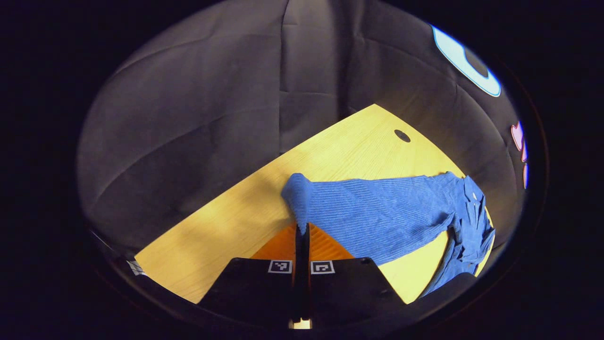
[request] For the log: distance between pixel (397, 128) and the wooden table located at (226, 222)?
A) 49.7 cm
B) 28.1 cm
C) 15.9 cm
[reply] A)
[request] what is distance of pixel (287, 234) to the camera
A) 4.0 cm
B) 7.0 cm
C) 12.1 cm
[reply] C)
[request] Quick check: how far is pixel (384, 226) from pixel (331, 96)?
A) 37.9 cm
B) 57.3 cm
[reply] B)
